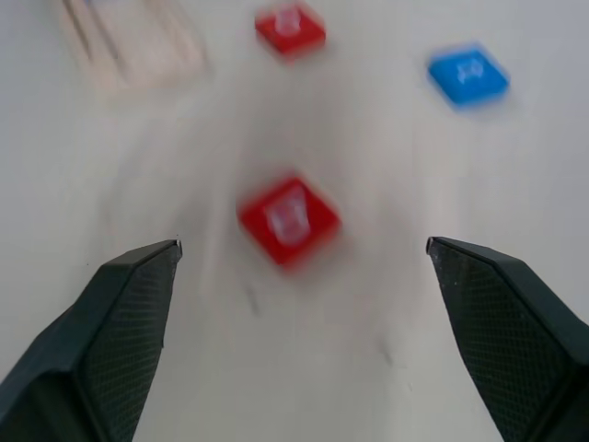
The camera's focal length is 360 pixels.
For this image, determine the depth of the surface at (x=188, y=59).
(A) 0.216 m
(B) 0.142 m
A
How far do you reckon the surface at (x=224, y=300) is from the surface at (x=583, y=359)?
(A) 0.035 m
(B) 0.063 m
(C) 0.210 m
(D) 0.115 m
D
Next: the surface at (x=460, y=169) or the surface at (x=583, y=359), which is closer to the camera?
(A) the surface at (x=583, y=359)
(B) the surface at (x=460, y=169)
A
